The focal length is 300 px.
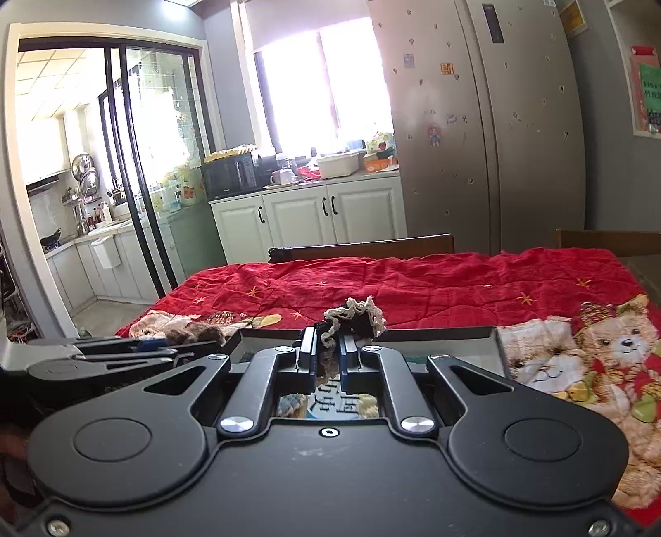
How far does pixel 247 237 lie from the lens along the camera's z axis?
83.27 inches

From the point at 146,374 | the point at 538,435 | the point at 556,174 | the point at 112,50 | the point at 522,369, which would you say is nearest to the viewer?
the point at 538,435

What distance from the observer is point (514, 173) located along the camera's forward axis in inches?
44.43

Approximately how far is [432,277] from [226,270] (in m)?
0.461

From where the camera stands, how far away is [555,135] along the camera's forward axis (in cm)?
99.4

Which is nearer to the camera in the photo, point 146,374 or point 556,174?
point 146,374

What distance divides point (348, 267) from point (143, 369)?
0.475 m

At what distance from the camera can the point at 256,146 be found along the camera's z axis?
2168 millimetres

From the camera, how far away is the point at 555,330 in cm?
29.5

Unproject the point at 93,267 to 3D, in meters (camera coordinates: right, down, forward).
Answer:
(-2.632, 0.093, 2.718)

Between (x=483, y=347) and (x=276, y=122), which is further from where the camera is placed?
(x=276, y=122)

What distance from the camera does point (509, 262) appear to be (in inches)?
18.81

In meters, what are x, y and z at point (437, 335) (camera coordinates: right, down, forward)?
(0.120, 0.083, 0.317)

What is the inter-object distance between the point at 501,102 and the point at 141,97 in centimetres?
222.6

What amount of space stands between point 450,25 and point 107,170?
12.453 ft

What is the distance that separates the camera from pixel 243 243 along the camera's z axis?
7.062ft

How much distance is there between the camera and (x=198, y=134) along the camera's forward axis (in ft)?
7.066

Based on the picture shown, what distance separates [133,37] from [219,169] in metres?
1.190

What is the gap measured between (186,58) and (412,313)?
2.592m

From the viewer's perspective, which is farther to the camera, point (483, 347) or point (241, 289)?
point (241, 289)

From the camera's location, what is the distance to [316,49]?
1888 mm

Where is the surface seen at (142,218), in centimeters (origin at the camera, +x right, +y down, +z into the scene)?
(-118.6, -26.4, 170.3)

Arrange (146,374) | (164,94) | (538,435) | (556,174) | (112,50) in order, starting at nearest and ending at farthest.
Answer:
(538,435), (146,374), (556,174), (112,50), (164,94)
